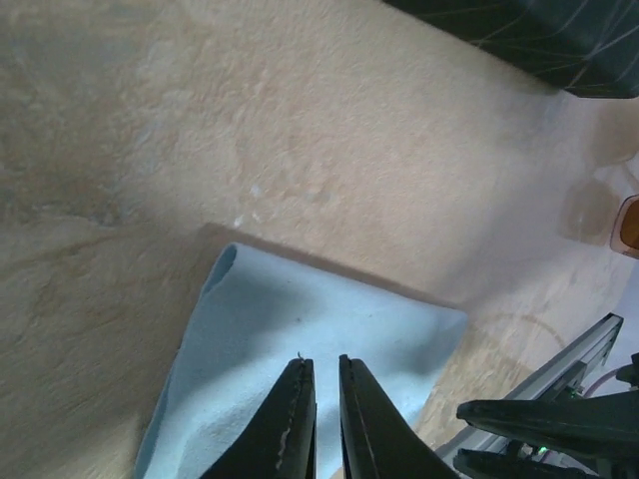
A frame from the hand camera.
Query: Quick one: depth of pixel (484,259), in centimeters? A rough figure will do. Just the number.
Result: 19
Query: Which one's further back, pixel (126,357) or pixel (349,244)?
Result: pixel (349,244)
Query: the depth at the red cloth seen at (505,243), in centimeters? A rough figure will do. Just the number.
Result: No red cloth in view.
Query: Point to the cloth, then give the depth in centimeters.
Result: (300,319), 11 centimeters
